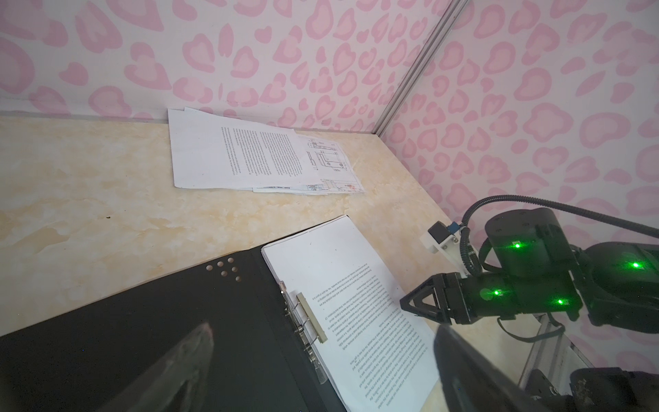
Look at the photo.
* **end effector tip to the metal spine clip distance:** 0.249 metres
